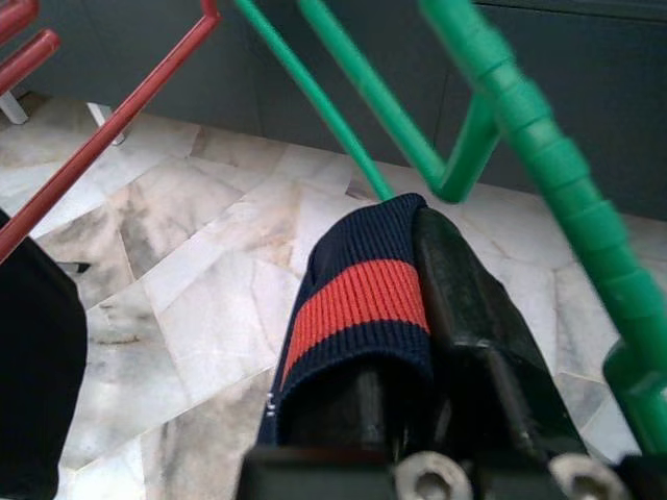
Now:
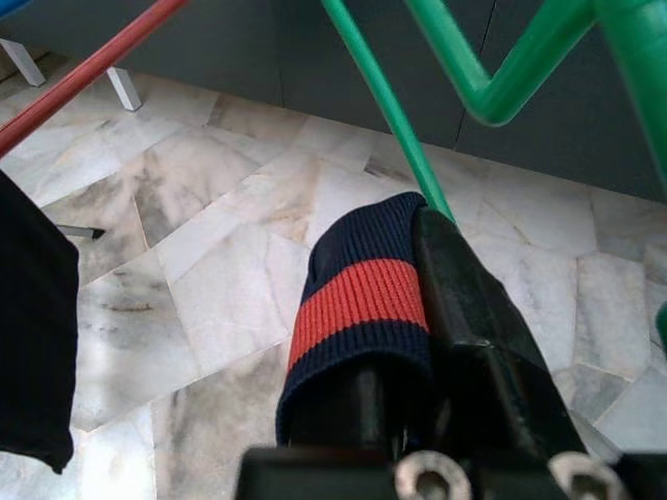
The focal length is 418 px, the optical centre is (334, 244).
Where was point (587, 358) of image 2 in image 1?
[569, 367]
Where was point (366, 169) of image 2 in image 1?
[347, 192]
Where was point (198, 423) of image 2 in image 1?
[189, 454]
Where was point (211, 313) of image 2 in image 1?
[198, 341]
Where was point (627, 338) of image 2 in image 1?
[607, 345]
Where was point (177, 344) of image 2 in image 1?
[166, 375]
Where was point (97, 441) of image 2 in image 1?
[86, 479]
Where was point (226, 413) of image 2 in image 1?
[217, 442]
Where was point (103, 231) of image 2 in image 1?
[89, 265]
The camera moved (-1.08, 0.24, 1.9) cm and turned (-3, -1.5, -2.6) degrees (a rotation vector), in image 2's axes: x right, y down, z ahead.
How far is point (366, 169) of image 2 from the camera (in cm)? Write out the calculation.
Match in image 1: (347, 192)
Lens distortion: small
Corrected for the turn = (347, 192) rotated by (3, 1.5, 2.6) degrees = (361, 170)
Parallax in x = 361 - 366 = -5 px, too small to triangulate
Estimated depth ≈ 112.6 cm
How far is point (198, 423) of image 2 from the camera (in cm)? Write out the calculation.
Match in image 1: (189, 454)
Lens distortion: small
Corrected for the turn = (189, 454) rotated by (3, 1.5, 2.6) degrees = (196, 419)
Parallax in y = 419 - 423 = -4 px, too small to triangulate
Estimated depth ≈ 72.8 cm
